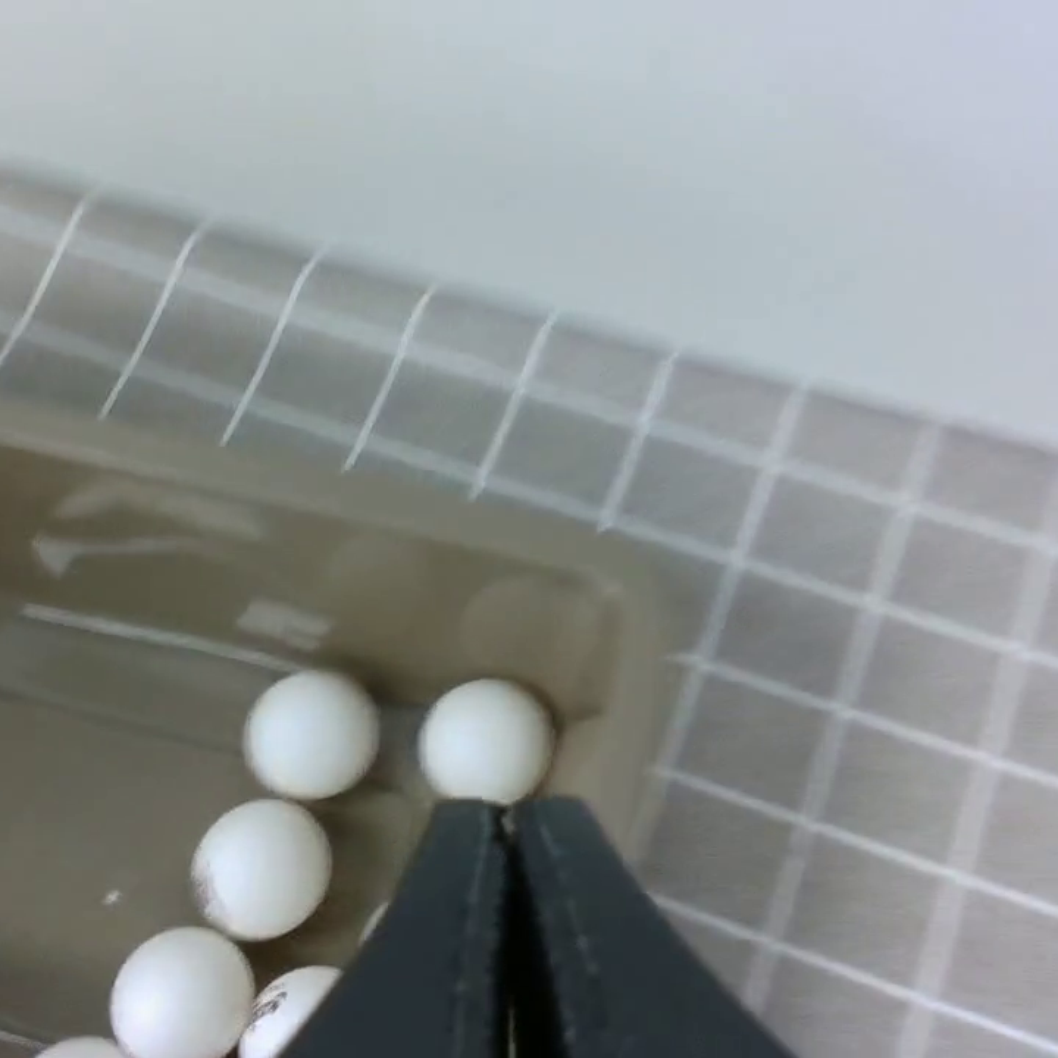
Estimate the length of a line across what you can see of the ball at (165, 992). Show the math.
Real size ≈ 3.9 cm
Opposite edges: (112, 992), (253, 992)
Size in pixels = 253 − 112 = 141 px
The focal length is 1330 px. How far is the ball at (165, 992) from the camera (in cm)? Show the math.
Depth = focal length × real size / size in pixels = 1330 × 3.9 / 141 = 36.8 cm
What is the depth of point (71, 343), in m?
0.51
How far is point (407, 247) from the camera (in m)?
0.48
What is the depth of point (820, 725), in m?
0.43
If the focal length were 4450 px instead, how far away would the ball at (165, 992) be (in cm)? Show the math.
Depth = focal length × real size / size in pixels = 4450 × 3.9 / 141 = 123.1 cm
